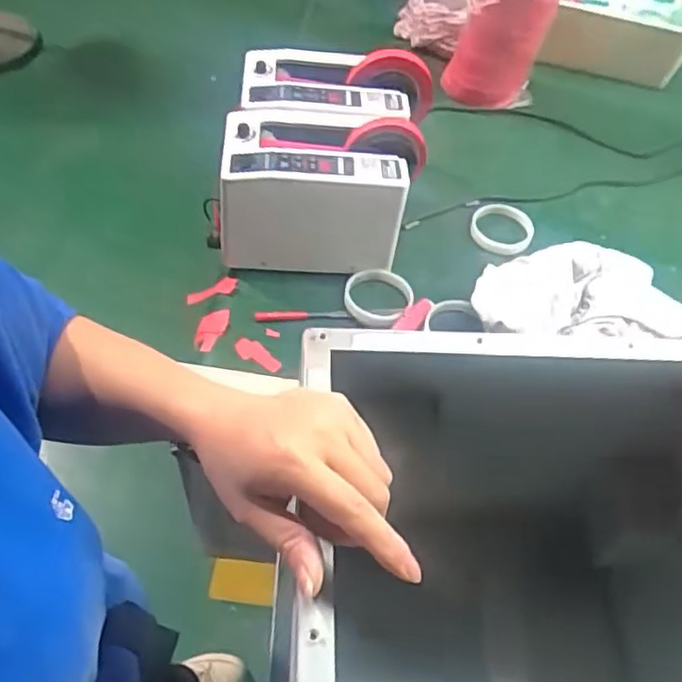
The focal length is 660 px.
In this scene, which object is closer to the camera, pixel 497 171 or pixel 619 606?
pixel 619 606

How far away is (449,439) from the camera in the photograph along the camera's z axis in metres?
0.50

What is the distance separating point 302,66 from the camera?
2.830ft

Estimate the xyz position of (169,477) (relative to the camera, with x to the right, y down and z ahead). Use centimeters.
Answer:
(-39.5, 31.5, 152.2)

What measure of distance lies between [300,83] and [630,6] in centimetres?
76.6

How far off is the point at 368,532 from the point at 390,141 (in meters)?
0.57

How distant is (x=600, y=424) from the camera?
0.47 metres

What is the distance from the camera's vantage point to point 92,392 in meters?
0.39

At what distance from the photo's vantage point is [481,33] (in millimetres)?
946

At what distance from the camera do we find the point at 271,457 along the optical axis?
11.69 inches

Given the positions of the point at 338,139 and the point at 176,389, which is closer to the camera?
the point at 176,389

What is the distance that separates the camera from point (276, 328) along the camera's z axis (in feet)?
2.58

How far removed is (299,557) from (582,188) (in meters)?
0.85

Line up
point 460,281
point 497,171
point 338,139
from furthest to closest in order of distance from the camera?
point 497,171 → point 460,281 → point 338,139

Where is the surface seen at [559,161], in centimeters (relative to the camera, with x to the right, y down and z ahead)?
(33.3, -27.3, 101.1)

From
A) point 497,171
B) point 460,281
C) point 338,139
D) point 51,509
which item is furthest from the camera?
point 497,171

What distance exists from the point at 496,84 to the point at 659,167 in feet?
0.94

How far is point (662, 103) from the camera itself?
3.940 feet

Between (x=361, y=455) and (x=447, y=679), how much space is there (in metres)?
0.35

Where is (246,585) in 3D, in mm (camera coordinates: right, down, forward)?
(-186, 479, 1293)

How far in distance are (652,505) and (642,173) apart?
0.67m

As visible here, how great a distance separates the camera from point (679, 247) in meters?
0.95

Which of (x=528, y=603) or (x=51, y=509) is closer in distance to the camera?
(x=51, y=509)
